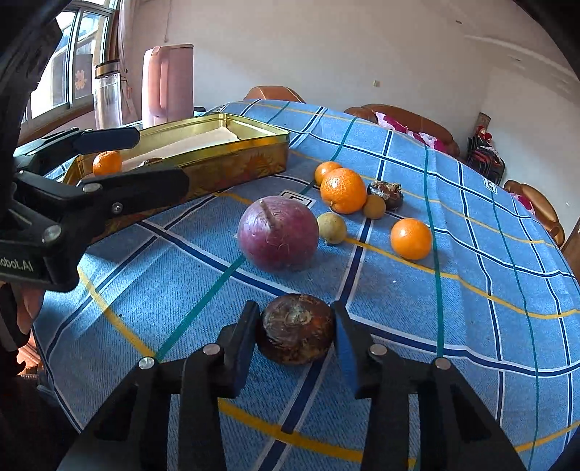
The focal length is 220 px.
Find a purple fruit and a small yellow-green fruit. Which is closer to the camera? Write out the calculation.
Purple fruit: at (278, 234), depth ≈ 12.2 cm
Small yellow-green fruit: at (332, 227), depth ≈ 17.5 cm
Compare the depths: 12.2 < 17.5
Closer to the camera: purple fruit
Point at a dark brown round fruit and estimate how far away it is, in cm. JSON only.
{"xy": [297, 328], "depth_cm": 9.8}
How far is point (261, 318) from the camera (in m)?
0.106
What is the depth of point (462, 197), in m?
0.287
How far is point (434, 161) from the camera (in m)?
0.322
